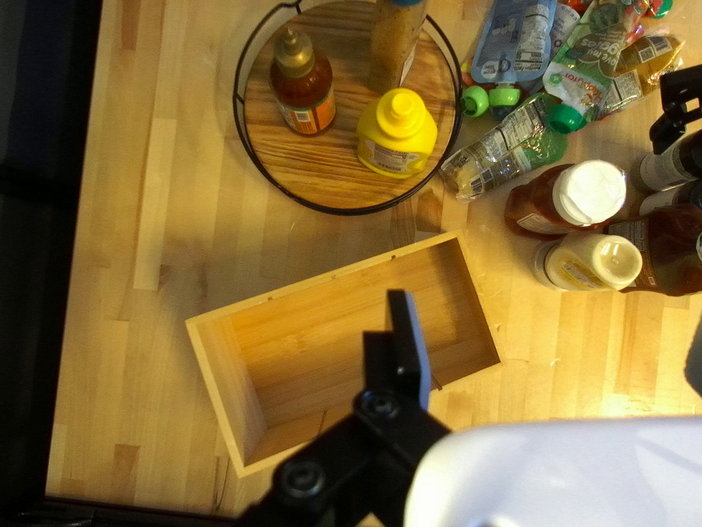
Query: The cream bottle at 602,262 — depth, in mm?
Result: 430
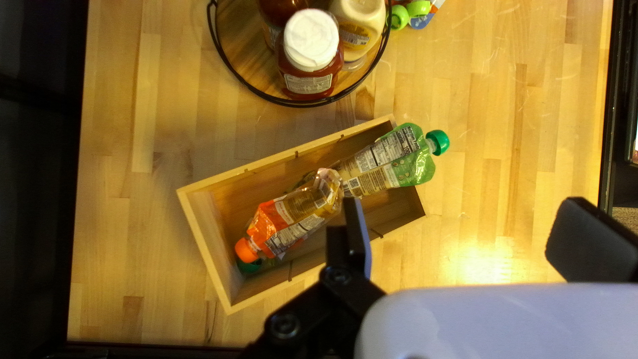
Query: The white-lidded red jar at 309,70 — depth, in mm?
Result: 344
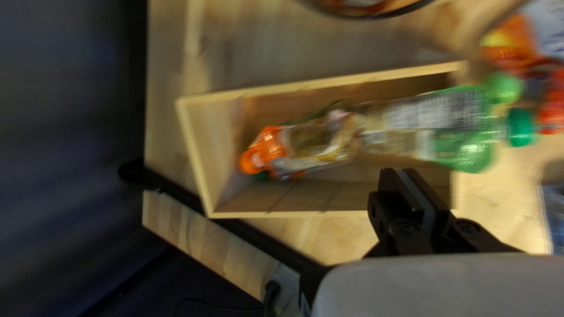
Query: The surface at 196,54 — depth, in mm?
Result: 452
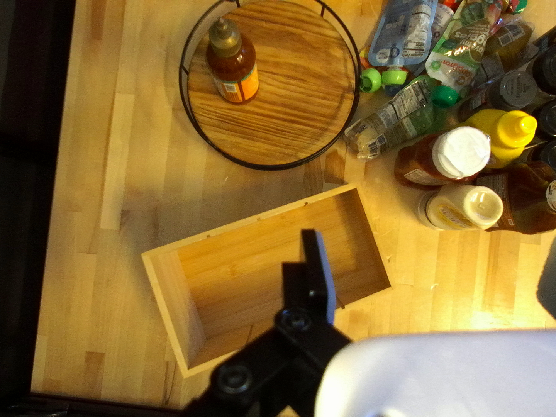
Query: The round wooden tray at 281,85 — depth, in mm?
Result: 554
